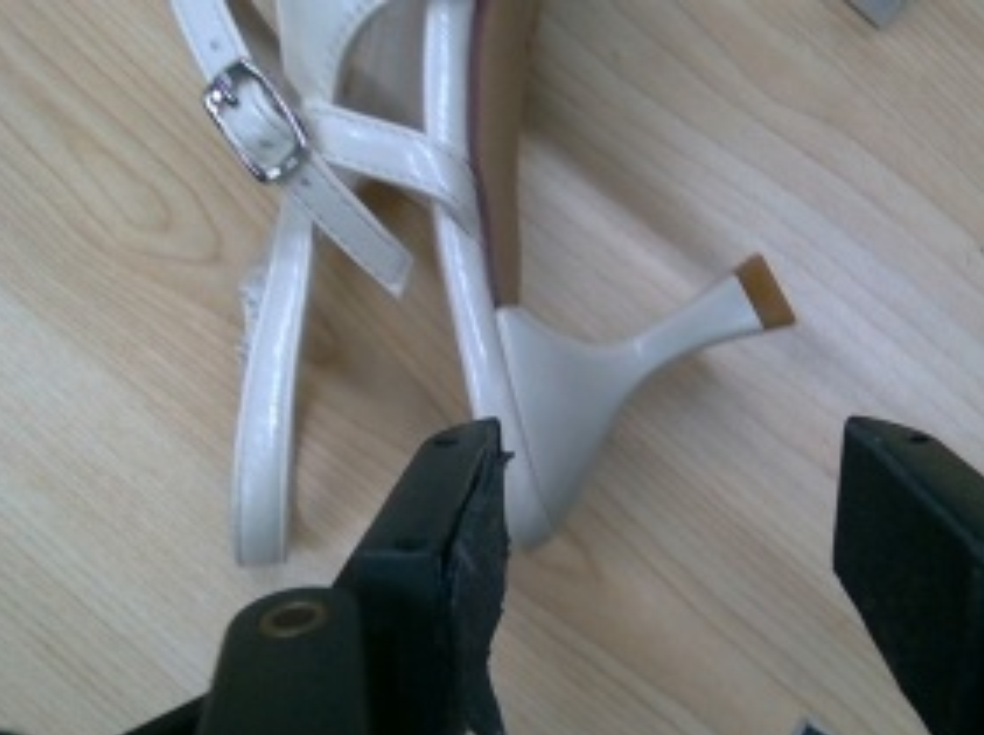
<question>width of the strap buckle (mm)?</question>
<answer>11</answer>
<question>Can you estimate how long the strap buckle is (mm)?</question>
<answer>18</answer>
